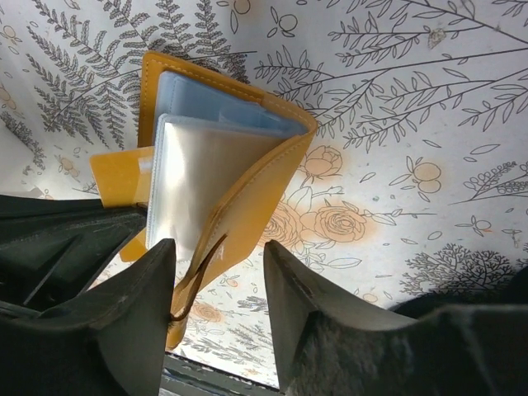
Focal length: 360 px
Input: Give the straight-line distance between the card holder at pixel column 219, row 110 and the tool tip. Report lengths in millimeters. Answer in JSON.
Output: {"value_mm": 58}
